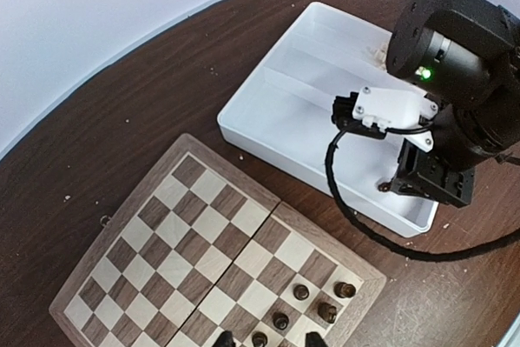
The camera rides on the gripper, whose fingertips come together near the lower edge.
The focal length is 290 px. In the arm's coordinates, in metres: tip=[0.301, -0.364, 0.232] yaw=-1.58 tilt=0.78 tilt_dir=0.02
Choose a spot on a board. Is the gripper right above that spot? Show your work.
Board: at (202, 254)
Where the gripper would land: (274, 313)
Offset right in the image ≈ -0.075 m
Offset up in the image ≈ 0.059 m
Image right, in the arm's axes = (cos(yaw), sin(yaw)) = (cos(-1.58), sin(-1.58)) = (-0.009, -1.000)
Image up, in the arm's axes = (-sin(yaw), cos(yaw)) = (1.000, -0.009)
Move = offset right × image right + offset up × image up = -0.075 × (-0.009, -1.000) + 0.059 × (1.000, -0.009) = (0.060, 0.074) m
New position = tip + move = (0.301, -0.364) + (0.060, 0.074) = (0.361, -0.290) m
Length of the move = √(0.060² + 0.074²) = 0.095 m
Lined up (within 0.02 m)? 0.095 ≥ 0.02, so no
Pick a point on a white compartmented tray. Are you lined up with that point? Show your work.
White compartmented tray: at (275, 116)
Where the gripper would land: (274, 313)
Offset right in the image ≈ 0.001 m
Offset up in the image ≈ 0.236 m
Image right, in the arm's axes = (cos(yaw), sin(yaw)) = (cos(-1.58), sin(-1.58)) = (-0.009, -1.000)
Image up, in the arm's axes = (-sin(yaw), cos(yaw)) = (1.000, -0.009)
Move = offset right × image right + offset up × image up = 0.001 × (-0.009, -1.000) + 0.236 × (1.000, -0.009) = (0.236, -0.003) m
New position = tip + move = (0.301, -0.364) + (0.236, -0.003) = (0.537, -0.367) m
Length of the move = √(0.236² + (-0.003)²) = 0.236 m
Lined up (within 0.02 m)? 0.236 ≥ 0.02, so no
